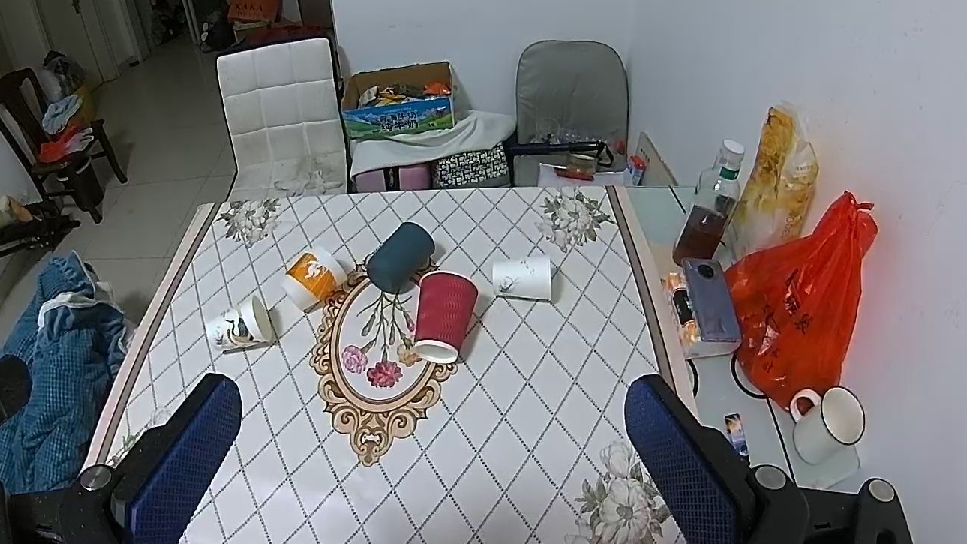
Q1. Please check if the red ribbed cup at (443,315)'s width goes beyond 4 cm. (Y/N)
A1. Y

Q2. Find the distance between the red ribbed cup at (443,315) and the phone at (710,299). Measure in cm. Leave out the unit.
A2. 41.2

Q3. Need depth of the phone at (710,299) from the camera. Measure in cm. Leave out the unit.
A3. 61.8

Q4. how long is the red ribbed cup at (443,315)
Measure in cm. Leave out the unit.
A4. 13.3

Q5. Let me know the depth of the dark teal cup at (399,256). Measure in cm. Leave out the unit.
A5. 72.5

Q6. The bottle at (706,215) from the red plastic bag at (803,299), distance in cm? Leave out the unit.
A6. 24.1

